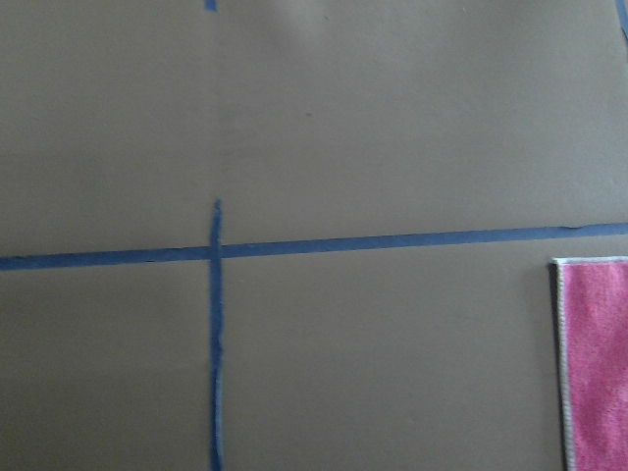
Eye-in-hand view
[request] Quick check: how far is the surface at x=81, y=176 from the surface at x=605, y=303? I need it in mm. Return JSON.
[reply] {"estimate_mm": 413}
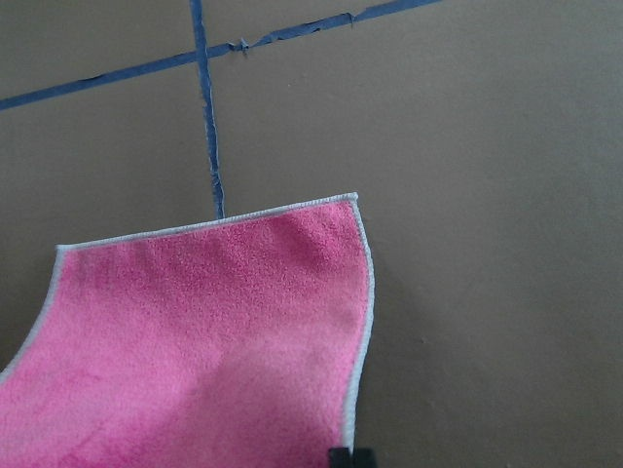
[request] Quick check: how far is the surface at x=179, y=451 from the surface at x=430, y=411? I need it in mm. Return JSON.
[reply] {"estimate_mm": 160}
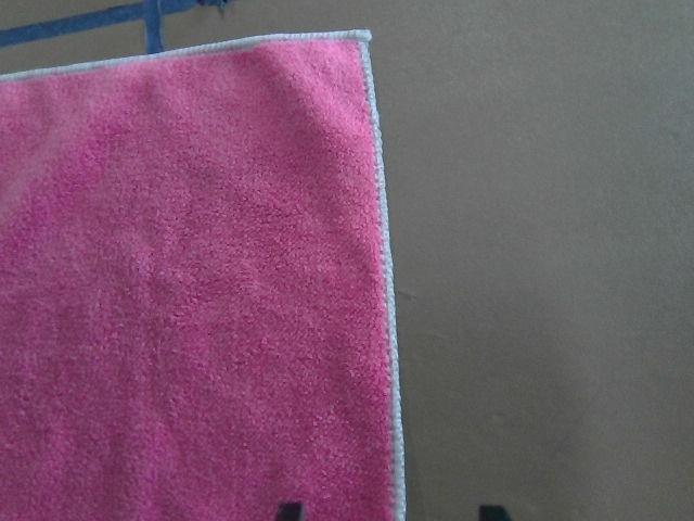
[request] Quick check: how far is the surface at x=87, y=45 from the surface at x=378, y=325? I need it in mm. Return JSON.
[reply] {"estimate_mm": 211}
